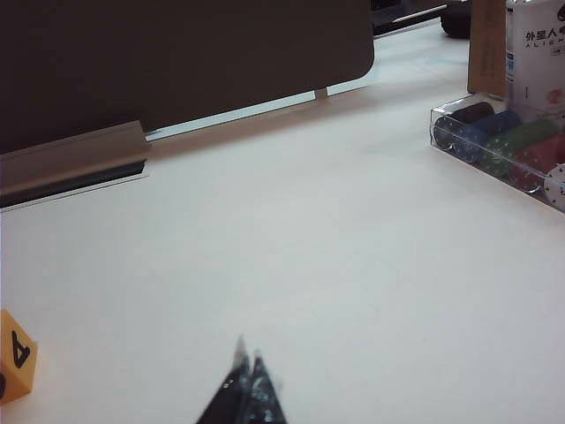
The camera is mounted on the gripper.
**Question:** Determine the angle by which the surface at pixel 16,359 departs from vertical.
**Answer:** 1°.

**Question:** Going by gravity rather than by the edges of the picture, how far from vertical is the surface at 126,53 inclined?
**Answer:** 3°.

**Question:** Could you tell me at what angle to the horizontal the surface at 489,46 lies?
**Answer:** 87°.

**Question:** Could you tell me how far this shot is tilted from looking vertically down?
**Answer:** 57°.

